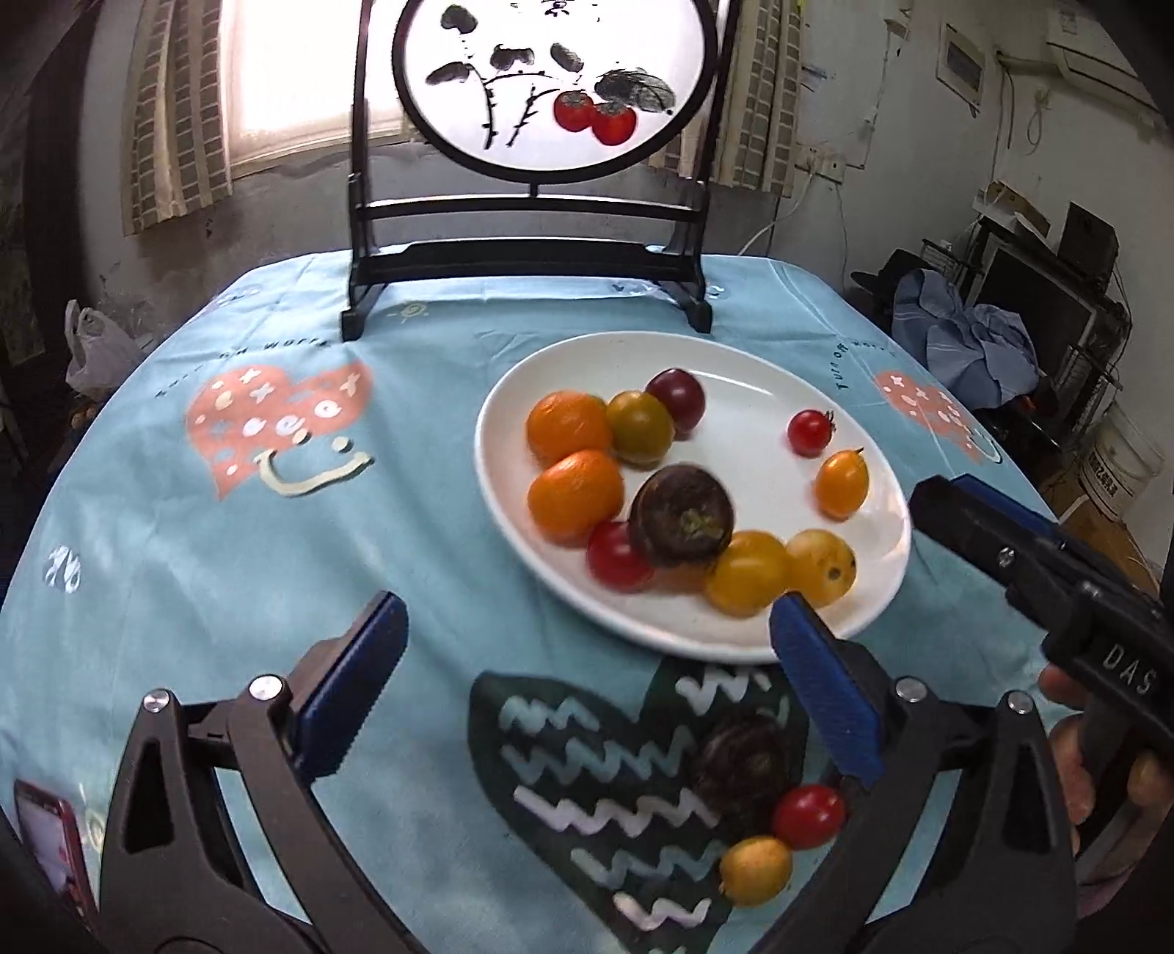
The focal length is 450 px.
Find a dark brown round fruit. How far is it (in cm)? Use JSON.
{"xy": [682, 514], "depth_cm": 16.8}
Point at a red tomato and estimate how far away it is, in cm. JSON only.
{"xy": [617, 564], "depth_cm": 18.4}
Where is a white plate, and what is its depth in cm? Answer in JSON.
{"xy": [752, 398], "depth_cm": 31.8}
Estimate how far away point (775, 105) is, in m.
0.675
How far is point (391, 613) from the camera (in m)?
0.100
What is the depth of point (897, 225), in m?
1.008
